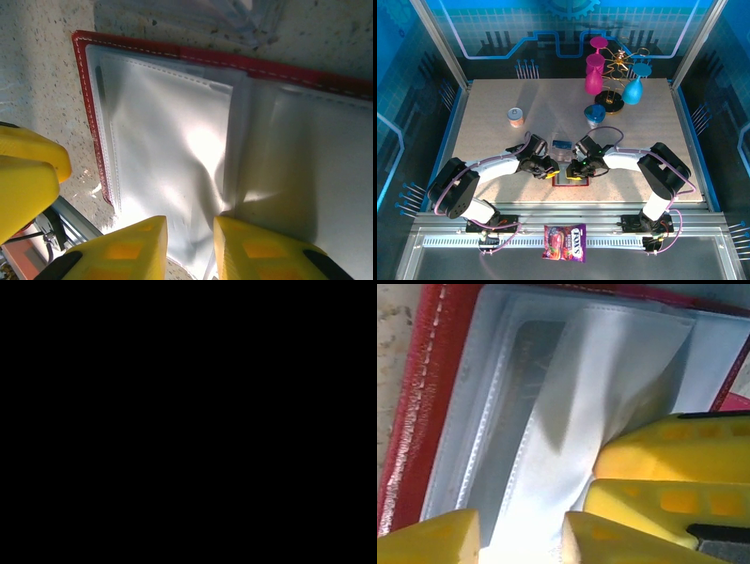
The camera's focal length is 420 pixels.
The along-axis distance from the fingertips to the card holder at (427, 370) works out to 0.5 in.
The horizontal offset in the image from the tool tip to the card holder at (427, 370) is 0.8 in to the left.
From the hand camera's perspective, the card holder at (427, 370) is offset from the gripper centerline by 1.3 in up.
